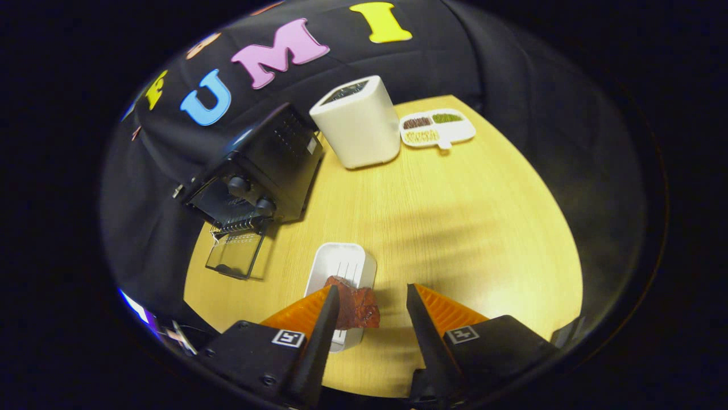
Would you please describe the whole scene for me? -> A wide fisheye view shows a light wooden table against black cloth decorated with colourful letters. On the table are a black toaster oven with its door open, a white box-shaped item, a white divided dish and a white tray with something reddish-brown on it. Two orange and black gripper fingers reach in from the bottom.
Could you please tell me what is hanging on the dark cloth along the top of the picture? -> Large colourful letters
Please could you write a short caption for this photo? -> A gripper reaches towards a reddish-brown item on a white tray on a wooden table.
The wooden table at (466, 228) and the white boxy appliance at (358, 122): which of them is farther from the lens? Use a full sentence. -> Between the white boxy appliance at (358, 122) and the wooden table at (466, 228), the one that lies farther from the camera is the white boxy appliance.
